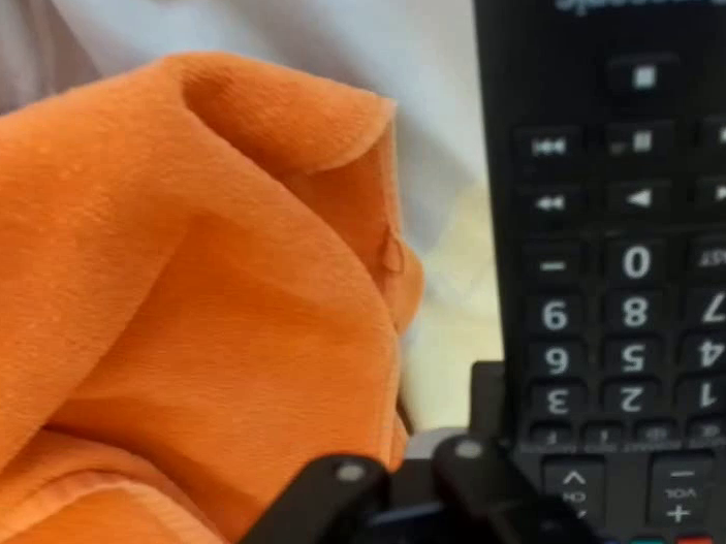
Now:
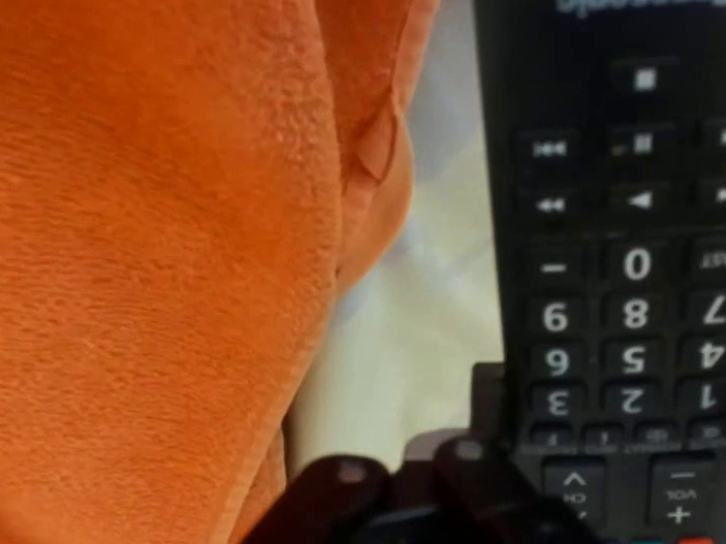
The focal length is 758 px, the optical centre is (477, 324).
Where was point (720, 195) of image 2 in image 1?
moved
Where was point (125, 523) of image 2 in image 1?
hidden
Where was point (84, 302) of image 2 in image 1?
[271, 392]
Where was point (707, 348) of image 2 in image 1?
moved
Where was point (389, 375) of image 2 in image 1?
[454, 362]
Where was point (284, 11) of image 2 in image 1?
[318, 237]
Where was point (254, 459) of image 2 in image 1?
[388, 440]
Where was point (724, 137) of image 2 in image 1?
moved
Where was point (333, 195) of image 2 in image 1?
[376, 297]
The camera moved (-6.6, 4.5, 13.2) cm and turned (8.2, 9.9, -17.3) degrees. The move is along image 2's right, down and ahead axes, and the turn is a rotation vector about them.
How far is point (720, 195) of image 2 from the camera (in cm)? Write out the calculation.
In image 1: it moved, so can't triangulate
Estimated depth ≈ 12.8 cm
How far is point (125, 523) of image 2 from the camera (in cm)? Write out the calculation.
In image 1: hidden, so can't triangulate
Estimated depth ≈ 23.1 cm
